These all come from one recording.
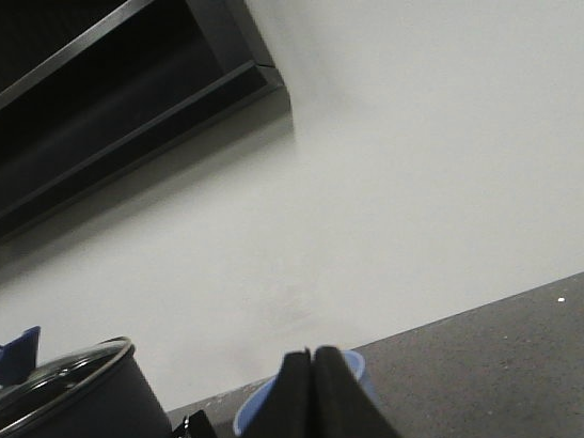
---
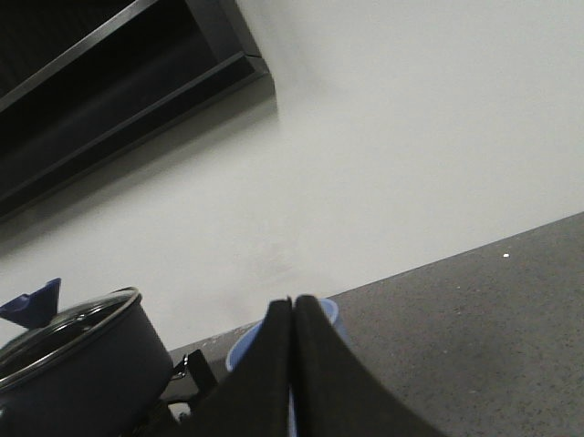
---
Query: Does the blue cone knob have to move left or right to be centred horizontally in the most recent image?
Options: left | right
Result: right
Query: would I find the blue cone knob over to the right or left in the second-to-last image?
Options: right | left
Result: left
